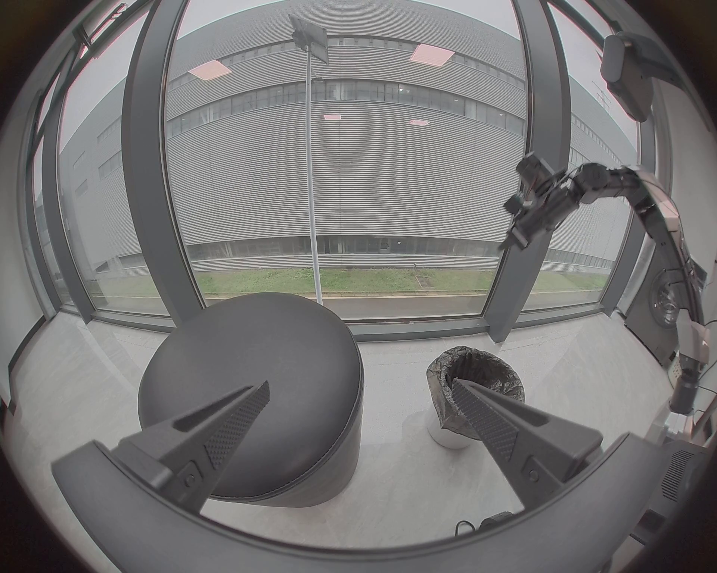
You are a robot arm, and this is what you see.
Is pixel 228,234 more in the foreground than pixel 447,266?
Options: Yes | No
Yes
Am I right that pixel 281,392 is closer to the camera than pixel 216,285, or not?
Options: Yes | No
Yes
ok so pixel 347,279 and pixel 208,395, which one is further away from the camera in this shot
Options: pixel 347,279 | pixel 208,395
pixel 347,279
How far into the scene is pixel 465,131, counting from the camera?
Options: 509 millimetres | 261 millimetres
509 millimetres
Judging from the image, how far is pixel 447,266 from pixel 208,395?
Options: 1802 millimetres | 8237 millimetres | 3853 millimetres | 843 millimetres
843 millimetres
